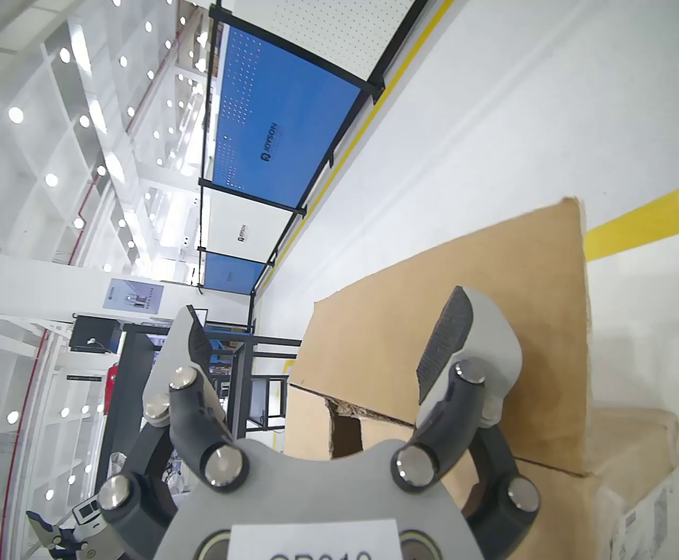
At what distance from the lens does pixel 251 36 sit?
155.5cm

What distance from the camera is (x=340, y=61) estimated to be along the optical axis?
1.69 metres

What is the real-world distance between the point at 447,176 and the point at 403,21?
117.9cm

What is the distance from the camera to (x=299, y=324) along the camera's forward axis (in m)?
2.66

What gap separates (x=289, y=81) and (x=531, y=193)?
1.82m

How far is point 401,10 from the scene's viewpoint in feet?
4.62

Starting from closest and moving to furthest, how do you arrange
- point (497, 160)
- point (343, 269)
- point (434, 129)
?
point (497, 160) → point (434, 129) → point (343, 269)

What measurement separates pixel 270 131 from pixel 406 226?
5.180 feet

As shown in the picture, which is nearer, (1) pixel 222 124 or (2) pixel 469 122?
(2) pixel 469 122

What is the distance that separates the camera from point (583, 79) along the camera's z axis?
664 mm

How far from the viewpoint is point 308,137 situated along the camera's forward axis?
88.18 inches

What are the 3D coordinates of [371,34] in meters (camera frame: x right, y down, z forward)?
(0.289, -1.584, 1.534)

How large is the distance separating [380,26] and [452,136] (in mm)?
1018

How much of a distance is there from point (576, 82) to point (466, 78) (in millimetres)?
551

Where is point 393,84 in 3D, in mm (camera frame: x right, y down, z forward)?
(458, -1349, 1677)

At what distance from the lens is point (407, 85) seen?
154.5 centimetres

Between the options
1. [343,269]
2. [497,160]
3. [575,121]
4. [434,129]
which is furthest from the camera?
[343,269]

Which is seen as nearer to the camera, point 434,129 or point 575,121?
point 575,121

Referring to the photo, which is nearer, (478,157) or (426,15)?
(478,157)

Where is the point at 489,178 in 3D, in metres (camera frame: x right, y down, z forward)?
(0.622, -0.390, 0.944)

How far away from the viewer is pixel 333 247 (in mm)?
2209

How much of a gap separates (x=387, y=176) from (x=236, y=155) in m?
1.55

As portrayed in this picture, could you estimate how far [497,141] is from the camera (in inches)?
36.58
